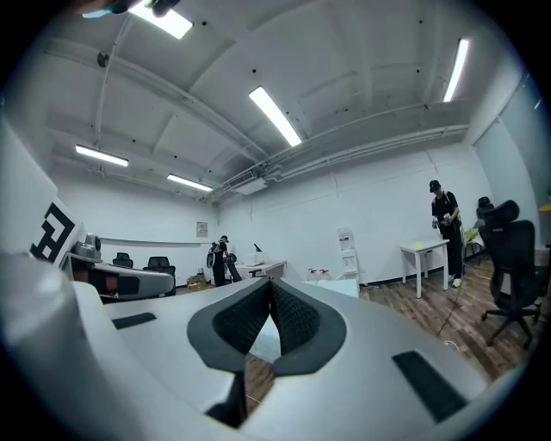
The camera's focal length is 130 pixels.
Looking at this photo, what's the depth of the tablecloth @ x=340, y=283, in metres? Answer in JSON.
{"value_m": 0.92}
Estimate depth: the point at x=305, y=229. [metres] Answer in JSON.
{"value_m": 3.03}
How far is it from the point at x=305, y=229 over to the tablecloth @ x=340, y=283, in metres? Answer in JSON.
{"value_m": 2.13}
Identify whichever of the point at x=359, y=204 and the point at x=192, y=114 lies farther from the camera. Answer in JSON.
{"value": "point at x=359, y=204"}
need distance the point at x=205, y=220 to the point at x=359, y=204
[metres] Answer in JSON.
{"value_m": 4.71}
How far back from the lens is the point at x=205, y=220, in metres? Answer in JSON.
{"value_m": 4.39}
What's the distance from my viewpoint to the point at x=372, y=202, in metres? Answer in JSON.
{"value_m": 2.31}
